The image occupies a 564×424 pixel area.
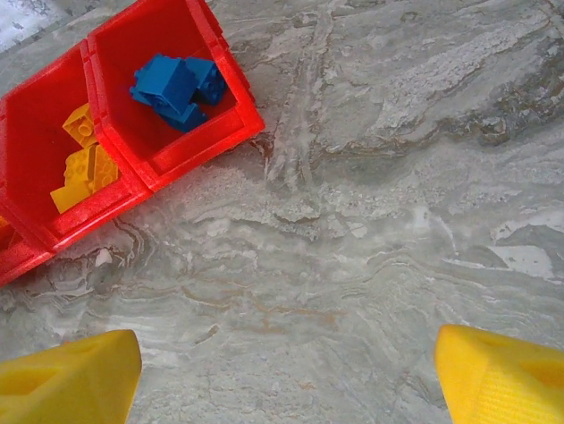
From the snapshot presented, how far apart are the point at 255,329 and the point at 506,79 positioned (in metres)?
0.276

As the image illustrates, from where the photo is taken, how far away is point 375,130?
0.293 metres

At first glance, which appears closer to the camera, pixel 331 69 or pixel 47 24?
pixel 331 69

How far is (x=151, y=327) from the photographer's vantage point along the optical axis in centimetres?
30.6

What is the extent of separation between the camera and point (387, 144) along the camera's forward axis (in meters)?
0.285

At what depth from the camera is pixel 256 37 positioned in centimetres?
38.3

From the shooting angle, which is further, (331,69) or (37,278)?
(37,278)

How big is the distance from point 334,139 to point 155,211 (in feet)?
0.621

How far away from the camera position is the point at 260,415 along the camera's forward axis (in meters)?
0.249

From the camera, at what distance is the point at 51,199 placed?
1.174 ft

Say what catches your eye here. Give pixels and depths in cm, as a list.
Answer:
- containers (108, 106): 30.2 cm

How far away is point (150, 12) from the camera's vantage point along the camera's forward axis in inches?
13.71

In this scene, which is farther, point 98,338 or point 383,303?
point 383,303

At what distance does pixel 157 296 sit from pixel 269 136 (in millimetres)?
179

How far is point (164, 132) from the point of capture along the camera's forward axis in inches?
14.61

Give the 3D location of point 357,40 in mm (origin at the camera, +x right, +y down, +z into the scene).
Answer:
(72, -163, 331)

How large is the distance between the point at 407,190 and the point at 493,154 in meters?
0.066

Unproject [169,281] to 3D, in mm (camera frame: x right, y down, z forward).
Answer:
(-102, 63, 316)
